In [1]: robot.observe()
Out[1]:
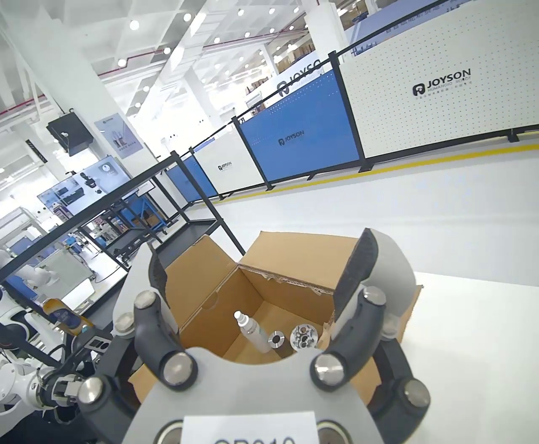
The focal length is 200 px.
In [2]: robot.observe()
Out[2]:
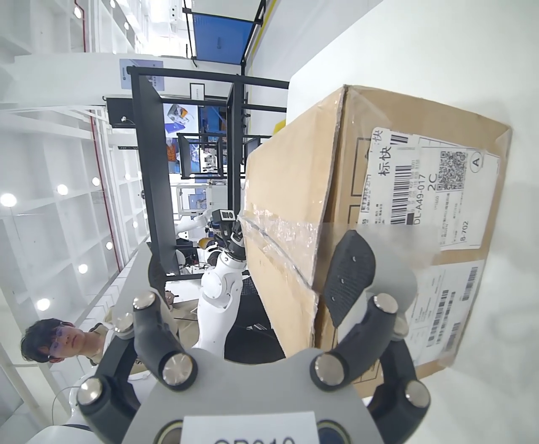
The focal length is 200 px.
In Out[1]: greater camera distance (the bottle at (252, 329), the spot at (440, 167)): the spot at (440, 167)
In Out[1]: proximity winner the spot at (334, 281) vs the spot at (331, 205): the spot at (334, 281)
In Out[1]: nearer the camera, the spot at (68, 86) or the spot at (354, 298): the spot at (354, 298)
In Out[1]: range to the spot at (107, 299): 32 inches
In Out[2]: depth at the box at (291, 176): 7 inches
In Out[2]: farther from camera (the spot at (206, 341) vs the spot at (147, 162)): the spot at (147, 162)
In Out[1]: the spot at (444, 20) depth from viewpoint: 49 inches
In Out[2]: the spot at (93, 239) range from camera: 171 inches
